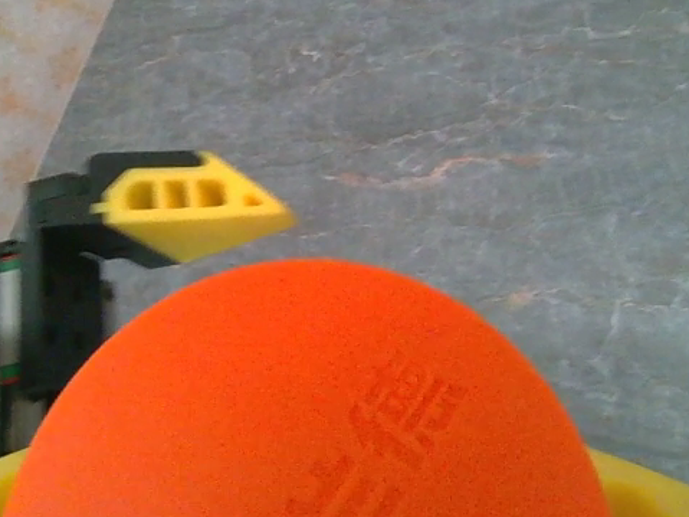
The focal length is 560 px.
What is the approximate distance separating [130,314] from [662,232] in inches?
17.79

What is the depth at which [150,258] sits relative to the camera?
203 millimetres

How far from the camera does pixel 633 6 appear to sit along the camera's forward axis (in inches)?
15.69

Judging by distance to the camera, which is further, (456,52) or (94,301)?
(456,52)

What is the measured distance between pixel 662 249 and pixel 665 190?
1.54 inches

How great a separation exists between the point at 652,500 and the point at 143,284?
0.53 m

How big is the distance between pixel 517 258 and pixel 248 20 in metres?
0.35

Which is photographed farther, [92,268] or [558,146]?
[558,146]

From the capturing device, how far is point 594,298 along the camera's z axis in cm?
38.1

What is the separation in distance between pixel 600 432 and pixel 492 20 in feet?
1.01

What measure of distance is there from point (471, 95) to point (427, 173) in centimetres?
6.9

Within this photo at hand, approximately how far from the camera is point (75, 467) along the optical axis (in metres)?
0.05

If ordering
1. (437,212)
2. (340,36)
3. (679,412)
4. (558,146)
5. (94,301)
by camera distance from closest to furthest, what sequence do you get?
1. (94,301)
2. (679,412)
3. (558,146)
4. (437,212)
5. (340,36)

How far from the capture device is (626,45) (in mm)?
396

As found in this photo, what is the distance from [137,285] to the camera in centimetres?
54.3

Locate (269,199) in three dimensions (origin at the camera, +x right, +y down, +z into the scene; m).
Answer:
(-0.026, -0.021, 0.196)

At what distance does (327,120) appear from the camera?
1.593 feet

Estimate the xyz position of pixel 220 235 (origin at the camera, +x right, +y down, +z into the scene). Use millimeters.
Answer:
(-43, -8, 195)

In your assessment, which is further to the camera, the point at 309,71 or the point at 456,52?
the point at 309,71

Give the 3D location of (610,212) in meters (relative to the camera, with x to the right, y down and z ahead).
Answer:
(0.179, -0.031, 0.385)

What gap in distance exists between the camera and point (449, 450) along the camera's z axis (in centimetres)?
5.4

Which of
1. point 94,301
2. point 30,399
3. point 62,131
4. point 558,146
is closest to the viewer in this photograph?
point 30,399

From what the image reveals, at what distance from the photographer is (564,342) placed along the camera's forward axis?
1.261ft
